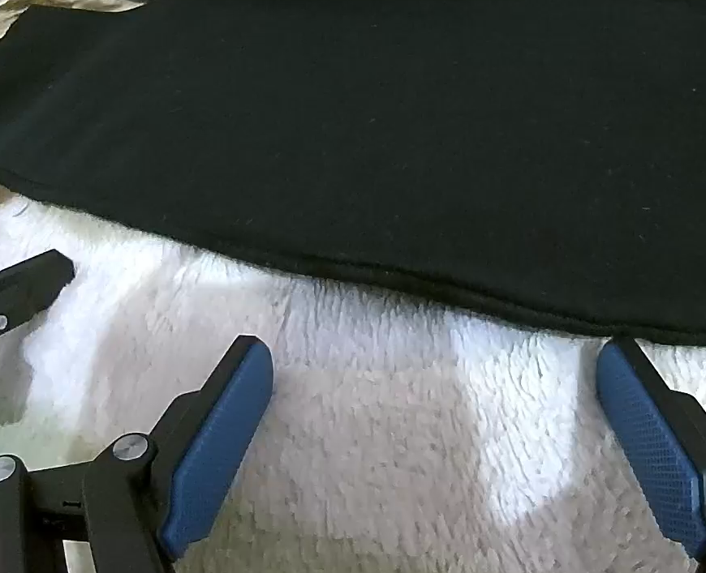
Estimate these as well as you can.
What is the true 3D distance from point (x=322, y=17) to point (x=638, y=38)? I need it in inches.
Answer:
roughly 6.0 inches
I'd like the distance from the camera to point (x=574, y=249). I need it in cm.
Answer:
Its depth is about 12.0 centimetres.
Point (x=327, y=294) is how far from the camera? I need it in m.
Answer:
Approximately 0.136 metres.
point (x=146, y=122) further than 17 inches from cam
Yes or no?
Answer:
No.
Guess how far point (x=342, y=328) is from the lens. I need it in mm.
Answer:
That's 129 millimetres.
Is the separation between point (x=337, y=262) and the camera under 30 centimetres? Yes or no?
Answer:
Yes.
